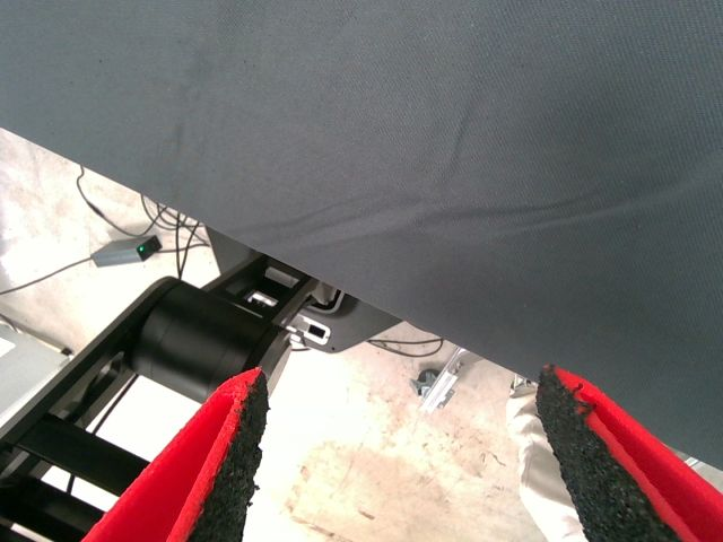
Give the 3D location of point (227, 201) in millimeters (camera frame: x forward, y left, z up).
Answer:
(213, 67, 39)

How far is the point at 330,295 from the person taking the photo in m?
0.972

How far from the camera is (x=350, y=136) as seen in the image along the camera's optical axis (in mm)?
181

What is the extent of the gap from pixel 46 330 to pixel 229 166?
7.886 feet

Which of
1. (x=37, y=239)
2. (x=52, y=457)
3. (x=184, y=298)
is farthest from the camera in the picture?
(x=37, y=239)

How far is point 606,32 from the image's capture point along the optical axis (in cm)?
14.0

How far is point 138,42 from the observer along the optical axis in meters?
0.183

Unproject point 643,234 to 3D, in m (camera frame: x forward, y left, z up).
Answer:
(0.170, -0.110, 0.018)

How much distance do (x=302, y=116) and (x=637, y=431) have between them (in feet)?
0.530

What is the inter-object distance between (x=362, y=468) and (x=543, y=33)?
2093 mm

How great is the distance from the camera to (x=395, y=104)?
17.0 cm

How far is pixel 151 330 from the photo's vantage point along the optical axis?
19.29 inches

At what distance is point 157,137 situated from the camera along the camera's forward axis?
20.5cm

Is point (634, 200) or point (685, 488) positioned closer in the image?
point (685, 488)

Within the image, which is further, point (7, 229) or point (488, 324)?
point (7, 229)

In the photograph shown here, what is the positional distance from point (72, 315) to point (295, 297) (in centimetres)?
175.5

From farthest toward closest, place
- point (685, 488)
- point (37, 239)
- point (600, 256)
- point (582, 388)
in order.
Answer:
point (37, 239), point (600, 256), point (582, 388), point (685, 488)

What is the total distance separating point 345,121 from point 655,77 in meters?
0.110

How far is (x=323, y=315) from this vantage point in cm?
102.9

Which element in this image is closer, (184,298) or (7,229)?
(184,298)

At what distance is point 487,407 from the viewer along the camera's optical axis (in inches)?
61.79

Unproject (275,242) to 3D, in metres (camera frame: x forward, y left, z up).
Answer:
(0.219, 0.045, 0.019)
